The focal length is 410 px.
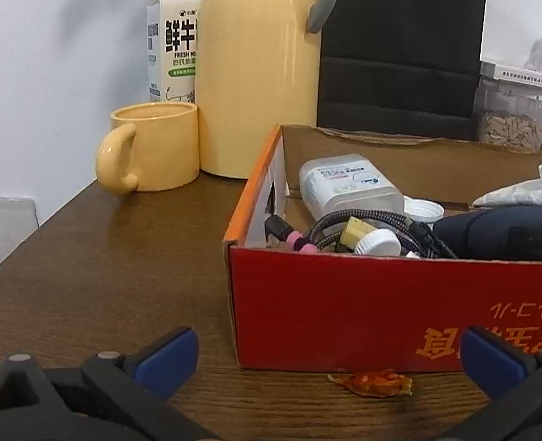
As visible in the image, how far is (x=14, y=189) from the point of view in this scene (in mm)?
793

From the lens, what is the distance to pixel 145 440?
6.1cm

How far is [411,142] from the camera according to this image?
0.358 metres

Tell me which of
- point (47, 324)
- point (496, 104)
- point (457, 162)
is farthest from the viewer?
point (496, 104)

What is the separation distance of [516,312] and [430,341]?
4.3cm

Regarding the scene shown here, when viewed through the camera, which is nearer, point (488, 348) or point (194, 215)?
point (488, 348)

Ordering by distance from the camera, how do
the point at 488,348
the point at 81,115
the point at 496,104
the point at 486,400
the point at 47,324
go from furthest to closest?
the point at 81,115 > the point at 496,104 > the point at 47,324 > the point at 486,400 > the point at 488,348

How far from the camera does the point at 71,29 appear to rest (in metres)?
0.639

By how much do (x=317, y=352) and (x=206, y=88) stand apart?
318mm

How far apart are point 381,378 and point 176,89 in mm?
429

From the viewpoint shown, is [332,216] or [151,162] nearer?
[332,216]

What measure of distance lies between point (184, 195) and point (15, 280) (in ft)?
0.621

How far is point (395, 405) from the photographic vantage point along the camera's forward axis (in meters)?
0.173

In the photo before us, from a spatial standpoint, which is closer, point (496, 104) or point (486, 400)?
point (486, 400)

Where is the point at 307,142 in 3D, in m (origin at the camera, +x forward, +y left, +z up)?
(0.368, -0.032, 0.070)

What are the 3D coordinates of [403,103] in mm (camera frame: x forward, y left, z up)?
(525, -177, 161)

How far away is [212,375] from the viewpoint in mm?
195

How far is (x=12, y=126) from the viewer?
28.80 inches

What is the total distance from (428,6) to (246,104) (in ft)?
0.950

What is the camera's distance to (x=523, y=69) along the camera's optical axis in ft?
1.440

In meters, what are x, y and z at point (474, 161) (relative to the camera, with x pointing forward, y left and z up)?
(0.357, -0.192, 0.058)

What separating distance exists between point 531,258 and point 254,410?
0.515ft

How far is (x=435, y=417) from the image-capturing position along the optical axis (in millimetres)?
163
